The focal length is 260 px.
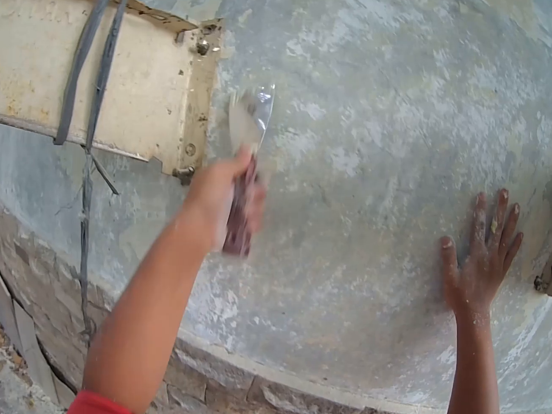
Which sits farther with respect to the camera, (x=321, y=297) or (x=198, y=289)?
(x=198, y=289)

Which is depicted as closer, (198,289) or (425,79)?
(425,79)

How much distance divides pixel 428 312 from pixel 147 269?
0.356 metres

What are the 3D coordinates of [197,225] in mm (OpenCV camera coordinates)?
(-72, 17, 232)

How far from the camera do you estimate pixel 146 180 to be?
0.390 meters

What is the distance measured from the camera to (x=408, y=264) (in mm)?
299

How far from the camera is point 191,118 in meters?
0.341

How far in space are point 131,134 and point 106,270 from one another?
0.369 metres

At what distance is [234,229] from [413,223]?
21.2cm

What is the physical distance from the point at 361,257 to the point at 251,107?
0.760 feet

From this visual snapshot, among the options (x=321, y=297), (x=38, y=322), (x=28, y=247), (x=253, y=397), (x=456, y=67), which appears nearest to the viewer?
(x=456, y=67)

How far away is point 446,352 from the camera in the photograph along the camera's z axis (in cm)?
29.7

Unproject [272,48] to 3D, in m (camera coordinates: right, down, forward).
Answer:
(0.000, -0.205, 0.293)

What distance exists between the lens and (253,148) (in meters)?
0.283

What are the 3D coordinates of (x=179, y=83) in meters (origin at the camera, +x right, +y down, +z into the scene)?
(-0.129, -0.174, 0.315)

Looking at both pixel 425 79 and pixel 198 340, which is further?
pixel 198 340

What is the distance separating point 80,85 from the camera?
0.179 metres

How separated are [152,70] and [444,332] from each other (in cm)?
53.4

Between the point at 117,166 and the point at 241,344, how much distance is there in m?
0.385

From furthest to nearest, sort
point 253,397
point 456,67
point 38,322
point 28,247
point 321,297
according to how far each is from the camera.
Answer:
point 38,322, point 28,247, point 253,397, point 321,297, point 456,67

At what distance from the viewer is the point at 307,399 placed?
13.94 inches

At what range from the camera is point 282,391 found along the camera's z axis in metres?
0.363

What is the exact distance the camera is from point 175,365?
0.434m
